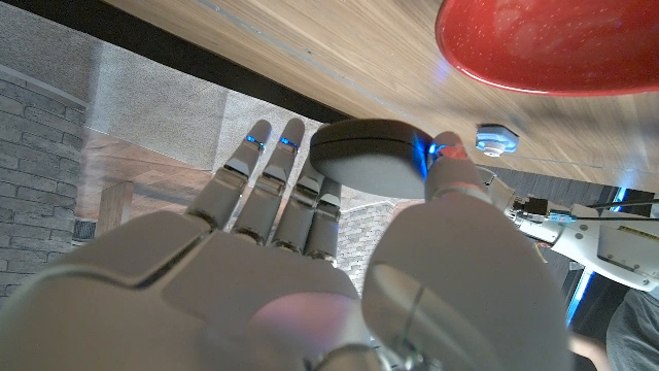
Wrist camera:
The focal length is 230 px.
Any bowl in view?
Yep
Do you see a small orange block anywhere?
Nope
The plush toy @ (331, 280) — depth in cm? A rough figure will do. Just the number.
Not in this picture
If you stretched a string from the spot at pixel (180, 27) straight to the spot at pixel (99, 181), how long would it be in cm? A rough figure will do. Just the number.
34
